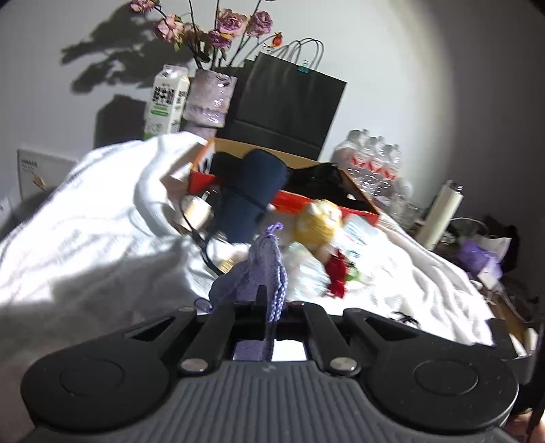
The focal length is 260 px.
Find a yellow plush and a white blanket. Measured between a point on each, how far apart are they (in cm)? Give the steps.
Yellow plush: pixel (318, 220), depth ≈ 30.8 cm
White blanket: pixel (97, 263), depth ≈ 22.2 cm
Gap across the image ≈ 24.6 cm
Depth gap = 30.8 - 22.2 = 8.6 cm
Distance = √(gap across the image² + depth gap²) = √(24.6² + 8.6²) = 26.1 cm
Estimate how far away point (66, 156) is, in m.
0.72
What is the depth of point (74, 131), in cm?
68.2
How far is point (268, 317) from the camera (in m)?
0.09
